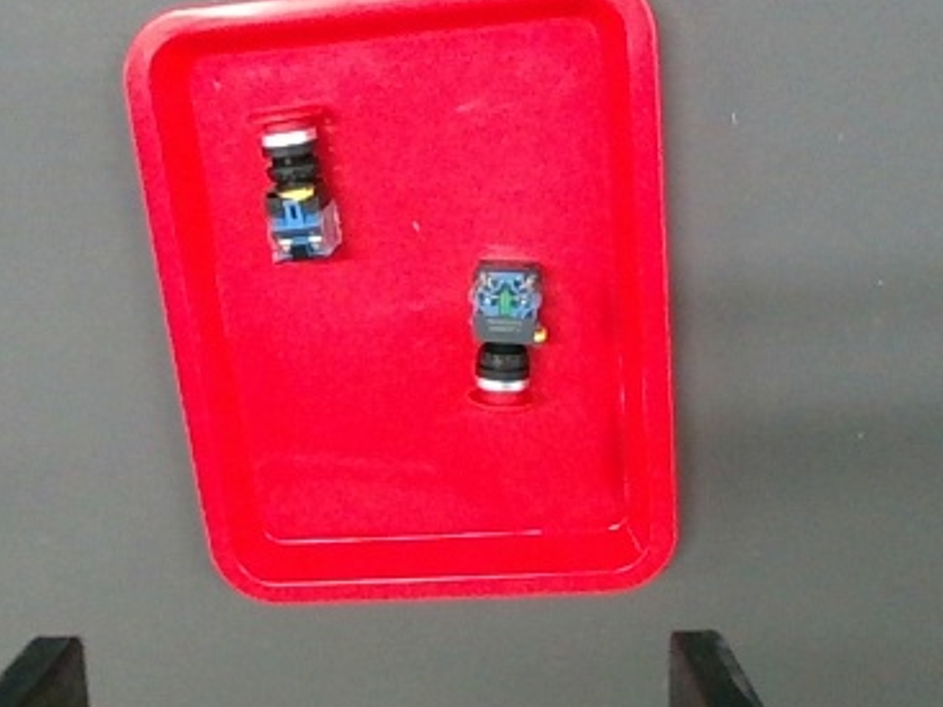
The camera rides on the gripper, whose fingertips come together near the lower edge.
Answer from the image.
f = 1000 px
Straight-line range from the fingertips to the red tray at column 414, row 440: 404 millimetres.
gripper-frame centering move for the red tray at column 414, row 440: Left by 7 millimetres, down by 41 millimetres.
